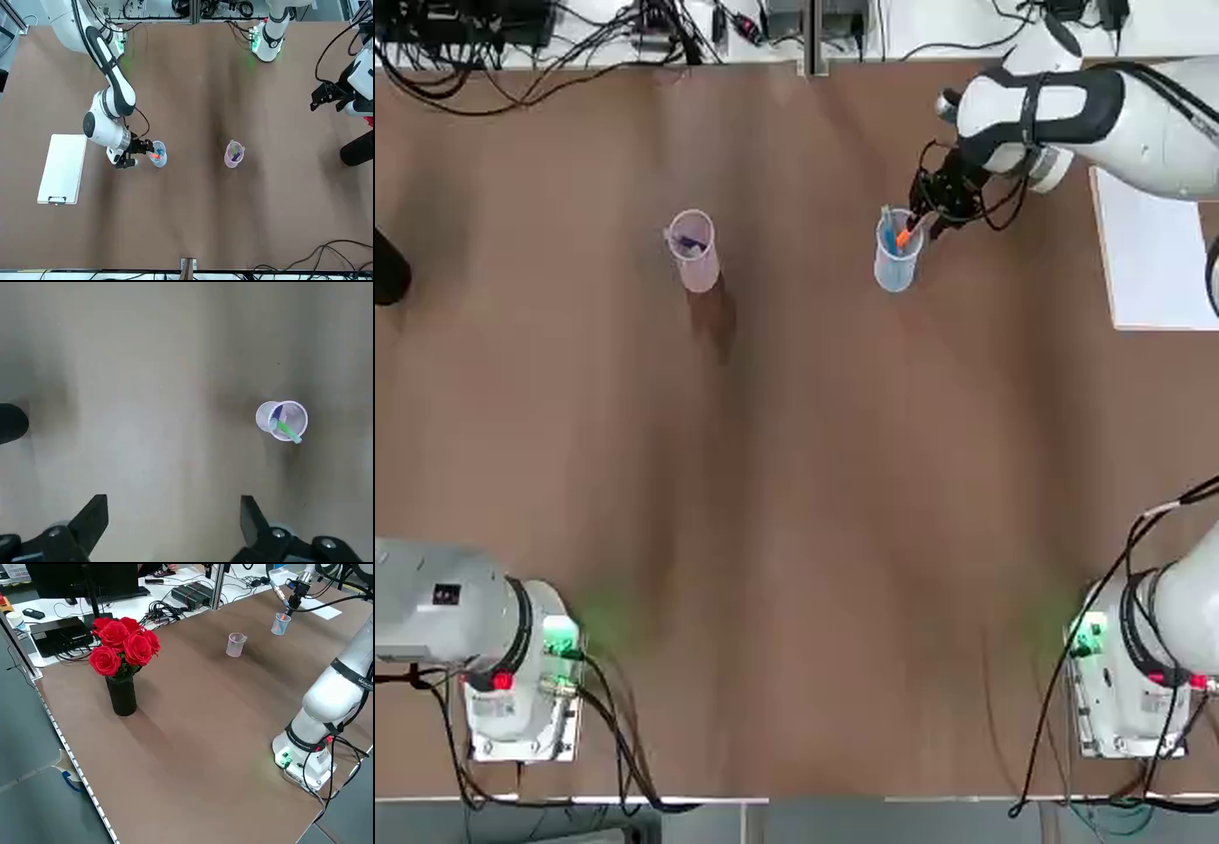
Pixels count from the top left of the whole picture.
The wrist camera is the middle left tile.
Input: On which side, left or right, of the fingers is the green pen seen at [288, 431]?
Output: right
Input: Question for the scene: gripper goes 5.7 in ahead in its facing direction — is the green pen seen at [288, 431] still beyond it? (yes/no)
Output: yes
